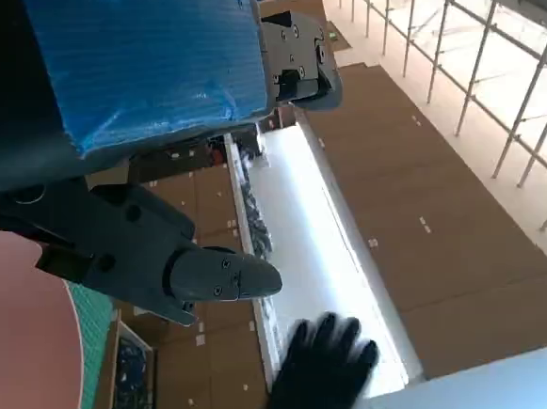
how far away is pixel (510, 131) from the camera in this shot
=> around 2.66m
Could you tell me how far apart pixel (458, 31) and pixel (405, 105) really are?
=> around 1.43m
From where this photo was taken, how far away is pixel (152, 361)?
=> around 1.57m
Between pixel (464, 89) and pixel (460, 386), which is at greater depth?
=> pixel (464, 89)
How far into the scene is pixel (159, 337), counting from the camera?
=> around 1.66m
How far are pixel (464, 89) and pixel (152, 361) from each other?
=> around 3.06m
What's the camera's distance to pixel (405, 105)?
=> around 2.48m
